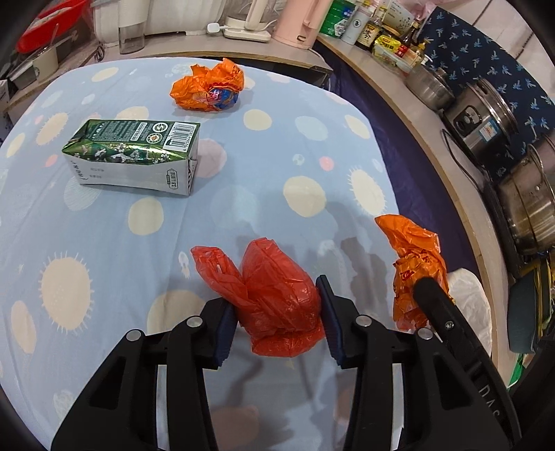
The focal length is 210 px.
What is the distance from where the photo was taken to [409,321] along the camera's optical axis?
0.122 meters

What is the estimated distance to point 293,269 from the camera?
4.13 inches

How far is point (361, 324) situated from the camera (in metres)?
0.073

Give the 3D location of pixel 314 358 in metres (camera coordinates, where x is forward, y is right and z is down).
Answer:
(0.150, 0.030, 0.110)

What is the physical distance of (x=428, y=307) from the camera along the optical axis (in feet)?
0.320

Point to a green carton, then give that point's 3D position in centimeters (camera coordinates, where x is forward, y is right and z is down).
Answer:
[134, 156], at (12.1, -10.3, -4.9)

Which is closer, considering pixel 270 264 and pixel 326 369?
pixel 270 264

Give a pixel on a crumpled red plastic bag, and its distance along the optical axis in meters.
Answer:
(274, 295), 0.097 meters

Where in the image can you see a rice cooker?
(482, 125)

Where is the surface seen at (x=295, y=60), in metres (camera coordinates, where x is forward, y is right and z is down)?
(0.444, 0.045, -0.437)

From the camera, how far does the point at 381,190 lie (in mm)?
263

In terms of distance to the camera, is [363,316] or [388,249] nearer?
[363,316]

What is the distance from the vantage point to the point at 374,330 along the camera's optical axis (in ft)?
0.226

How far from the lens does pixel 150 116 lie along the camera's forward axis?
19.1cm

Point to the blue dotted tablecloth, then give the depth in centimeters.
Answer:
(104, 243), 13.0 centimeters

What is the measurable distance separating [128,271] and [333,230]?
18.6 cm

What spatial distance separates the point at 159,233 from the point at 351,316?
14.8 cm

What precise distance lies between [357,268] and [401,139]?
0.436 m

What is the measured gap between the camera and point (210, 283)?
97mm

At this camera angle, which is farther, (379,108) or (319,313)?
(379,108)

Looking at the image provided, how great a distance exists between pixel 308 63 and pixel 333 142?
1.288 feet
